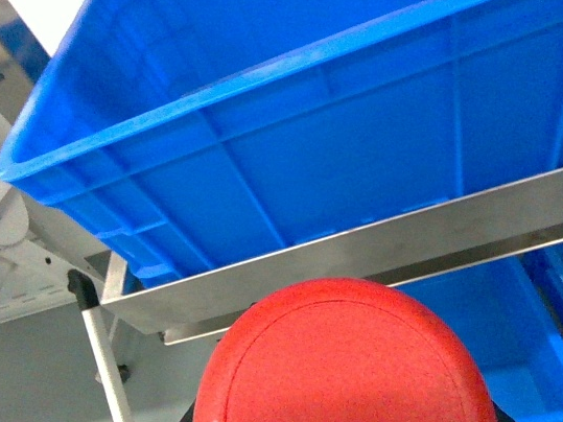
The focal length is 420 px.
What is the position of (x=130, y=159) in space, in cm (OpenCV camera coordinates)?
(-9.1, -3.1, 25.4)

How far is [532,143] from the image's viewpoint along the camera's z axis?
0.269 meters

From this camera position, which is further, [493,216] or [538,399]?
[538,399]

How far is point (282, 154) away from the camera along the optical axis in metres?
0.260

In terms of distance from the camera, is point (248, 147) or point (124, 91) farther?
point (124, 91)

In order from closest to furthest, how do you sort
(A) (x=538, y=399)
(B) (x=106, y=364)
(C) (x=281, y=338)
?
(C) (x=281, y=338), (A) (x=538, y=399), (B) (x=106, y=364)

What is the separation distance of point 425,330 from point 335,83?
18.2 cm

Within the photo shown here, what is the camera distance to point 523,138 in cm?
26.5

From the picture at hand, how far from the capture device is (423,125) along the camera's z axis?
0.252 m

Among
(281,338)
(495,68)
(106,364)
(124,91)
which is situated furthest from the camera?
(106,364)

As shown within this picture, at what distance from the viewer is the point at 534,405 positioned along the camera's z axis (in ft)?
2.122

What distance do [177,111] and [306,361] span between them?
0.190 meters

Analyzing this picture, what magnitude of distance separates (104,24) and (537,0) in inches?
16.01

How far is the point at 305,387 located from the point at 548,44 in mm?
237

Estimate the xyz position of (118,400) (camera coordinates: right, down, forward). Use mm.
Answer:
(-369, 430, 936)

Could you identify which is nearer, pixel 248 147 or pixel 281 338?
pixel 281 338

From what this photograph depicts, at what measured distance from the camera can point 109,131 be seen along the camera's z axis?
24.3cm

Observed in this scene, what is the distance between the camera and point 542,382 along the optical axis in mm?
634

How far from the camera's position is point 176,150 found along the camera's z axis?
0.824 ft

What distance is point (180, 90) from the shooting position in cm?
55.2

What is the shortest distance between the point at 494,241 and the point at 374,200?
4.40 inches

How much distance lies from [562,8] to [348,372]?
22.8cm

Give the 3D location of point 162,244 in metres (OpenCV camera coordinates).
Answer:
(-0.089, 0.026, 0.314)
